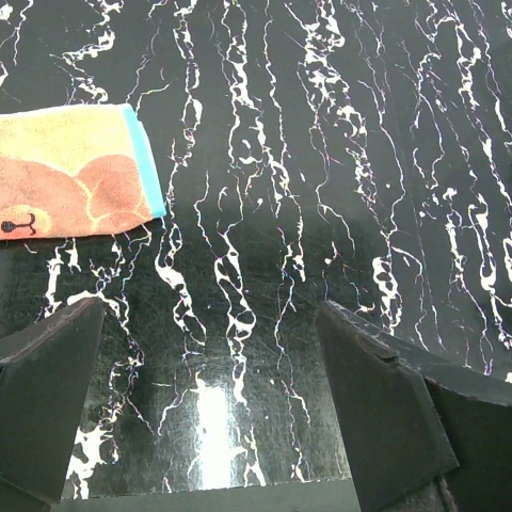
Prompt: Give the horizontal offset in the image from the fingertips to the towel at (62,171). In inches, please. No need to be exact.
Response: Left by 5 in

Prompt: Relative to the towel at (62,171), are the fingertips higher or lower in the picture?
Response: Lower

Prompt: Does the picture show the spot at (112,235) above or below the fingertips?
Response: Above

